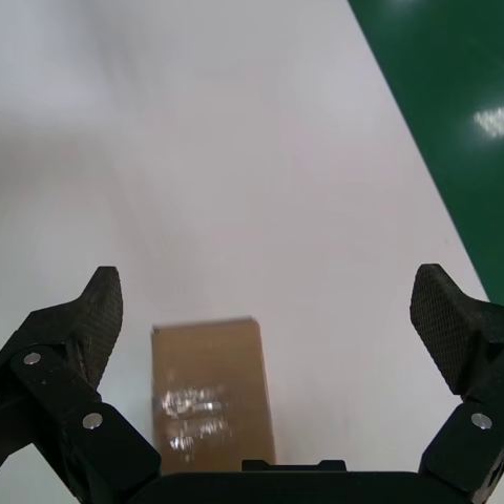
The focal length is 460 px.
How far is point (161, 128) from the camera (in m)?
0.545
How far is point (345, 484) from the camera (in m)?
0.067
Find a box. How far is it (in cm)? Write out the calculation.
Position in the image: (208, 387)
Edge pixels: (153, 402), (267, 391)
Size in the image = √((267 - 153)² + (402 - 391)²) = 115 px
Real size ≈ 5.0 cm
Distance = focal length · real size / size in the image = 460 · 5.0 / 115 = 20.0 cm
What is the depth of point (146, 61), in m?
0.568
